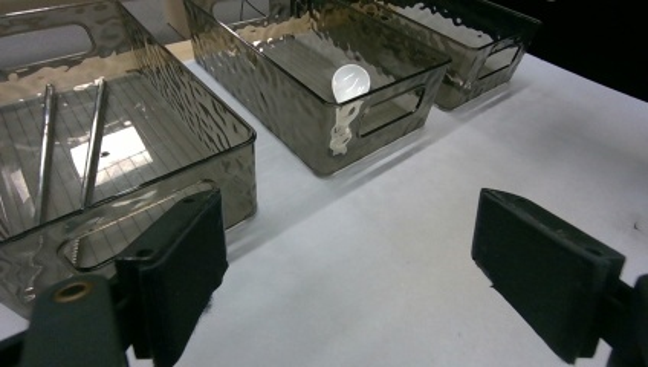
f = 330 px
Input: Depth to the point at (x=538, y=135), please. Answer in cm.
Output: 37.1
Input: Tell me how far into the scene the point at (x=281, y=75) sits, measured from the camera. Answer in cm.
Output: 26.6
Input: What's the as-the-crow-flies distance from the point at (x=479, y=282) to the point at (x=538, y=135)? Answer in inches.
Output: 8.9
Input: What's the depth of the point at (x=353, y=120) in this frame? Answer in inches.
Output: 10.2
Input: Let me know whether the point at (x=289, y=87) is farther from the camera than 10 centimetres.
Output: Yes.
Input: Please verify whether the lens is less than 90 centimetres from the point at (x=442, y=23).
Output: Yes.
